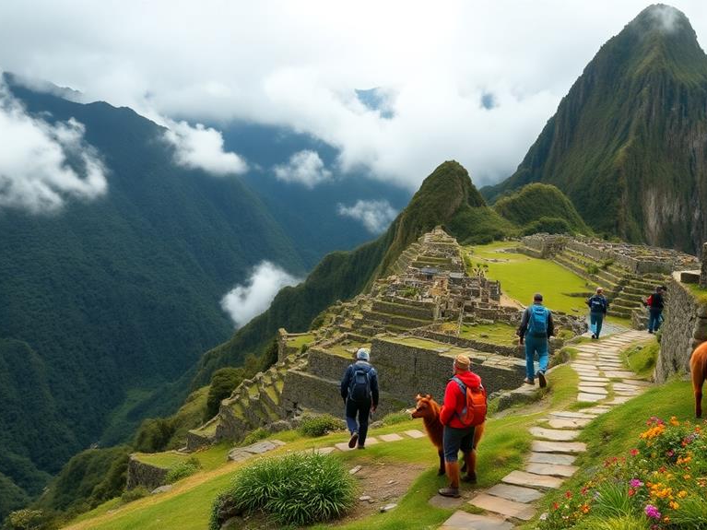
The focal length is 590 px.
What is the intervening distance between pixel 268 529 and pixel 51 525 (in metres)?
28.5

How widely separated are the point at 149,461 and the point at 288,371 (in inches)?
311

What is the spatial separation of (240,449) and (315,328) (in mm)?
40988

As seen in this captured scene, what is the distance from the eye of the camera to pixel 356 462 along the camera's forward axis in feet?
30.0

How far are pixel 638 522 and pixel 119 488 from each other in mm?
39510

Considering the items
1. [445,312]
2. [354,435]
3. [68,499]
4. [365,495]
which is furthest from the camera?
[68,499]

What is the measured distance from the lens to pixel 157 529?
991 centimetres

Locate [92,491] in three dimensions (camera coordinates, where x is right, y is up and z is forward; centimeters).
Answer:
(-2065, -1796, 4701)

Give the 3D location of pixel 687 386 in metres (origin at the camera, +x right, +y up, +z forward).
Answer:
(4.49, -1.64, 7.98)

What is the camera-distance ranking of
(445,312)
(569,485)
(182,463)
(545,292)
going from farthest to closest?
(545,292) → (445,312) → (182,463) → (569,485)

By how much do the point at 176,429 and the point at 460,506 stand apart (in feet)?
151

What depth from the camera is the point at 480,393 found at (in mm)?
6953

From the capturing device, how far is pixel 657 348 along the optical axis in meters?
13.0

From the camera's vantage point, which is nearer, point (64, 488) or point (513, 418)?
point (513, 418)

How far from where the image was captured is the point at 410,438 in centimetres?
1049

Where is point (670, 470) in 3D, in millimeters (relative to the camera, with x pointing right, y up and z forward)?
(2868, -1861, 5360)

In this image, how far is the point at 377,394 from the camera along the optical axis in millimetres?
9780

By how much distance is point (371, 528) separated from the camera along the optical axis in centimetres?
640

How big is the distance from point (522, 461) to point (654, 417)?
1639 millimetres

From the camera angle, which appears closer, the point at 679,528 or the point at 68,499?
the point at 679,528

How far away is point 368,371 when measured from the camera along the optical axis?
9.69m

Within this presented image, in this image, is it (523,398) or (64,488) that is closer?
(523,398)

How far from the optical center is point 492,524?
593 cm
